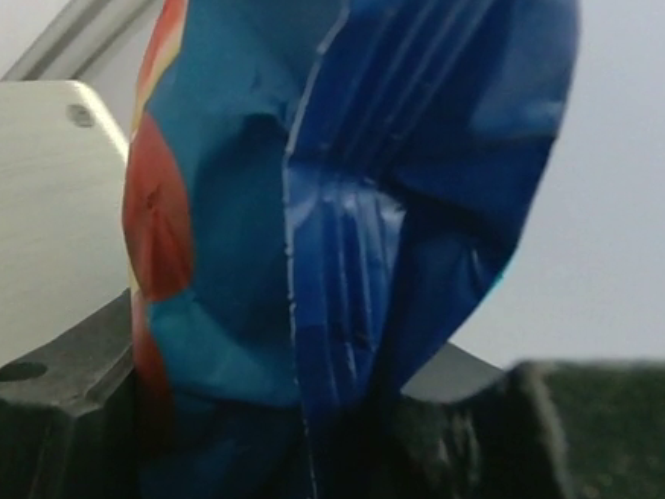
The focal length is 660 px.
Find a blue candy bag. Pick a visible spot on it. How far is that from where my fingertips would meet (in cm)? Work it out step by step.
Where the fingertips would meet: at (250, 244), depth ≈ 14.9 cm
Blue candy bag: at (353, 85), depth ≈ 6.4 cm
Ahead = object depth − fingertip depth = 6.4 − 14.9 = -8.5 cm
Right of the fingertips ≈ 1.0 cm
Down from the fingertips ≈ -2.6 cm
Total distance = √(ahead² + right² + down²) = √((-8.5)² + 1.0² + (-2.6)²) = 8.9 cm
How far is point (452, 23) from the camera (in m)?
0.061
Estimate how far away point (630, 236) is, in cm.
30.5
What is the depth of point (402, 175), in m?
0.067
